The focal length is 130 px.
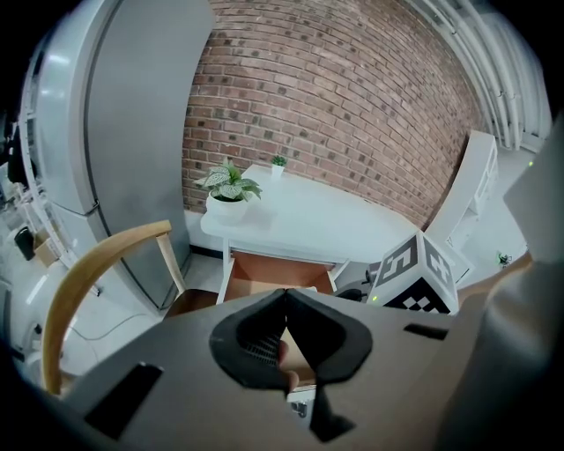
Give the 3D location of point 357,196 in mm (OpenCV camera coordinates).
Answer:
(476, -183, 799)

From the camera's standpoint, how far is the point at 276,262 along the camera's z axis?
0.349 m

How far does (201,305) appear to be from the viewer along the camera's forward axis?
0.337m

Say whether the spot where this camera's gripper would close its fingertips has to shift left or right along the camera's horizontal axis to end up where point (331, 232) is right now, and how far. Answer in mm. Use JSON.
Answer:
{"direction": "right", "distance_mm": 96}

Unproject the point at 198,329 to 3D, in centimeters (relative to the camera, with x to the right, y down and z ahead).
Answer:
(-3.8, 4.6, 4.4)

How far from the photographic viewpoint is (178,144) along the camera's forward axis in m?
0.503

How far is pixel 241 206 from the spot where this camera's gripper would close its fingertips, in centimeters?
13.0

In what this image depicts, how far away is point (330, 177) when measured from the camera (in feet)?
2.524

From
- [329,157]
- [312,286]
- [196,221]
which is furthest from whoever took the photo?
[196,221]

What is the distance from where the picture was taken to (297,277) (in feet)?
1.310

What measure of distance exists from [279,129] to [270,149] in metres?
0.119

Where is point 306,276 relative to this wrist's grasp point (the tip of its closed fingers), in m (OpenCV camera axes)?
(0.060, 0.107, 0.287)

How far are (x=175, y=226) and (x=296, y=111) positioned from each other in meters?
0.939

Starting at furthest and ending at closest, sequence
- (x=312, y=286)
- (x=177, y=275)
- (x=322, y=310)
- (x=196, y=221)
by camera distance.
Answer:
(x=196, y=221) > (x=312, y=286) > (x=177, y=275) > (x=322, y=310)

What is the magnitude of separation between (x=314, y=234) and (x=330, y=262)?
16.2 centimetres

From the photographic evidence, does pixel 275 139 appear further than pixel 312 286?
Yes

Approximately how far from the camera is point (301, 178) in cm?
72.3

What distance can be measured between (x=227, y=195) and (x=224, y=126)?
691 mm

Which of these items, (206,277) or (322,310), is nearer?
(322,310)

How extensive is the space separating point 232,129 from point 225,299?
752mm

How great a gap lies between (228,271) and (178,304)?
0.236 m

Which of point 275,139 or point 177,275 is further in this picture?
point 275,139

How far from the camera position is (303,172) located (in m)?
0.742

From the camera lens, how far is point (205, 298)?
362 mm

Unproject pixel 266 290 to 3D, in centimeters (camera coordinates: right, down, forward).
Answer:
(-5.5, 20.3, 38.6)

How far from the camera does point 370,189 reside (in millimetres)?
827

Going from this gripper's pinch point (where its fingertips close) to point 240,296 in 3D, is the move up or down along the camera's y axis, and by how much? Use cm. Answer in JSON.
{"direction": "down", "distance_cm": 15.1}
